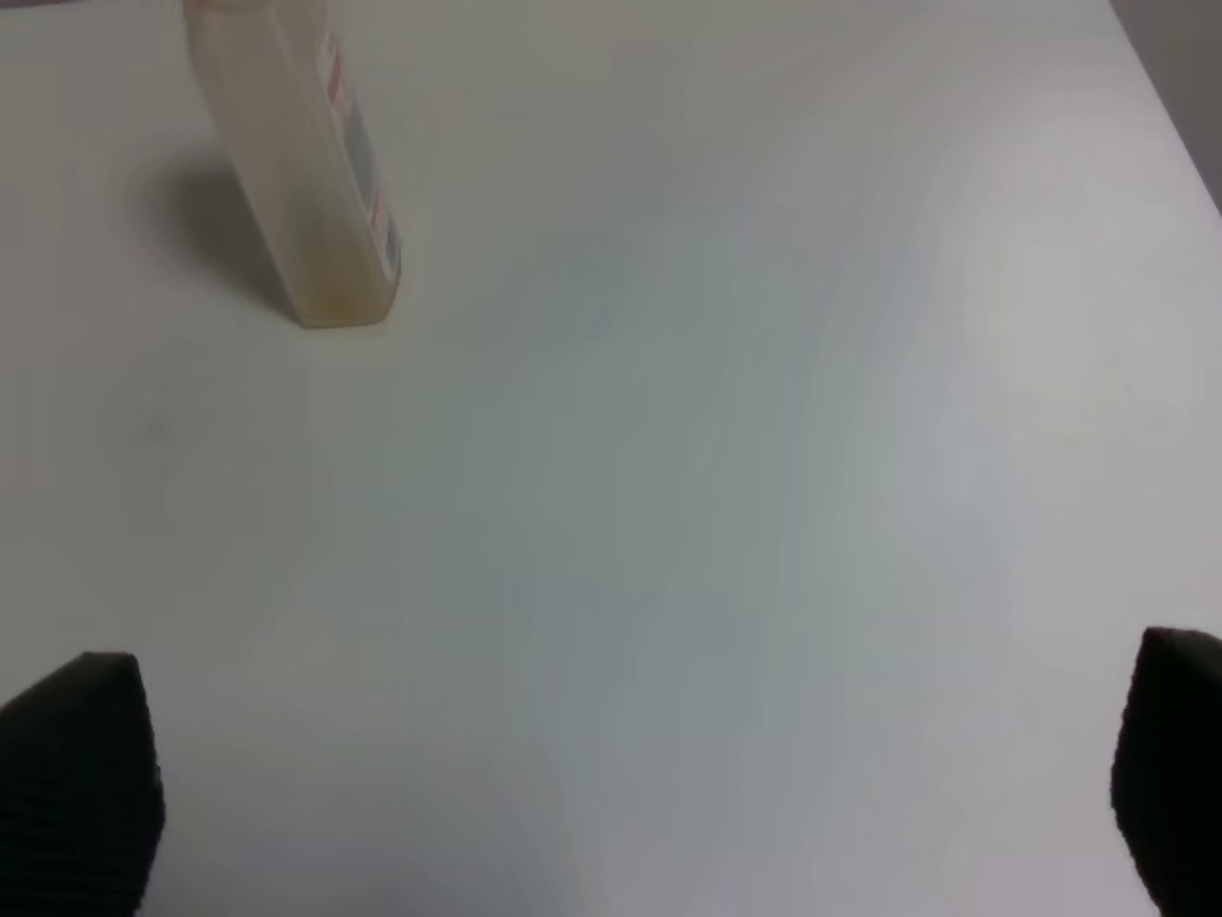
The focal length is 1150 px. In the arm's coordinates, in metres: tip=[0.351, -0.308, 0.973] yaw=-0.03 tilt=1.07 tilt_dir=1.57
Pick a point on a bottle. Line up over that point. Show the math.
Bottle: at (298, 163)
Spot straight below the gripper: below the image
Gap right in the image ~ -0.129 m
Gap up in the image ~ 0.311 m
Image right, in the arm's axes = (cos(yaw), sin(yaw)) = (cos(-0.03), sin(-0.03)) = (1.000, -0.030)
Image up, in the arm's axes = (-sin(yaw), cos(yaw)) = (0.030, 1.000)
Move = gap right * image right + gap up * image up = -0.129 * (1.000, -0.030) + 0.311 * (0.030, 1.000) = (-0.120, 0.315) m
Target = tip + move = (0.351, -0.308) + (-0.120, 0.315) = (0.231, 0.007) m
Distance to move = sqrt((-0.120)**2 + 0.315**2) = 0.337 m
Lined up before moving (within 0.02 m)? 0.337 >= 0.02, so no
